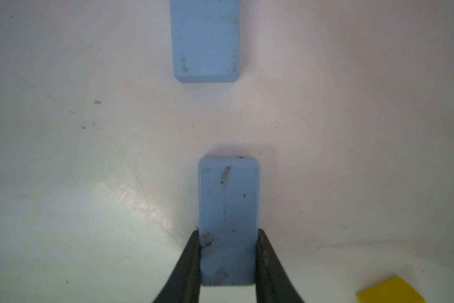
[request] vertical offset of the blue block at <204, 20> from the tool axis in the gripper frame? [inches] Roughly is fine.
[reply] Go 4 in up.
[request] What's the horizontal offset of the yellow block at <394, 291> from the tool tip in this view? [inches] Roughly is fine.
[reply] 4 in to the right or so.
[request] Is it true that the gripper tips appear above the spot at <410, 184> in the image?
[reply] No.
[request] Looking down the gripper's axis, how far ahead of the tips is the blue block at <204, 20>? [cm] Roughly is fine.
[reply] 2 cm along the approach axis.
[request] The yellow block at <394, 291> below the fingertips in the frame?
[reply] Yes.
